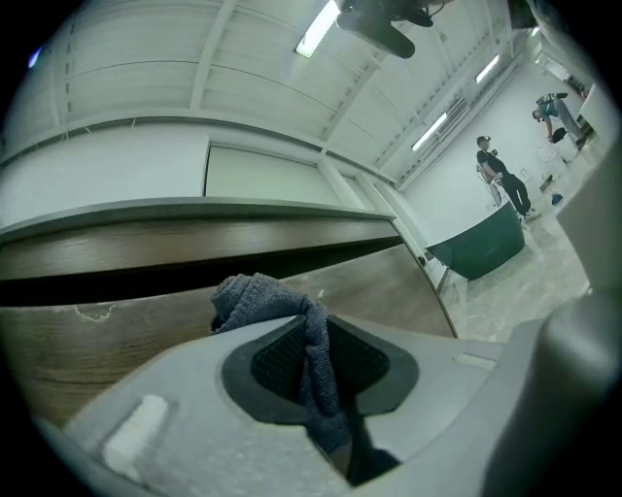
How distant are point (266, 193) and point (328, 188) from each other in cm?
96.5

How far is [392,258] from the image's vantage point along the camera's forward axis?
0.838 ft

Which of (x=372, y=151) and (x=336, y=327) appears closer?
(x=336, y=327)

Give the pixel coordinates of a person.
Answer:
[501,175]

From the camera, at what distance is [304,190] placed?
156.4 centimetres

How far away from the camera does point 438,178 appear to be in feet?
9.344

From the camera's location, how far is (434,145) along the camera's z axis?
261.5 cm

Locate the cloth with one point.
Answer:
(258, 297)

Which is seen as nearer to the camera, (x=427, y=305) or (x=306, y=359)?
(x=306, y=359)

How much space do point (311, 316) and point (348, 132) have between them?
2868mm

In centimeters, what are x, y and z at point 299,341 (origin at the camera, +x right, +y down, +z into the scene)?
(-0.9, 6.6, 9.0)

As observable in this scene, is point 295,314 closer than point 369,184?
Yes

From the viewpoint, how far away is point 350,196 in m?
1.728

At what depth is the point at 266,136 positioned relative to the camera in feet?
5.083

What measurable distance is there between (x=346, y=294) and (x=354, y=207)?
5.511ft

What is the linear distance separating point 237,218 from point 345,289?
5.59 inches

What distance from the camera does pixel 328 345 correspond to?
3.79 inches

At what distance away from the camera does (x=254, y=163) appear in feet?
4.634

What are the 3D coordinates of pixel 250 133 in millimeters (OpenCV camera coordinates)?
(-741, -1330, 1408)
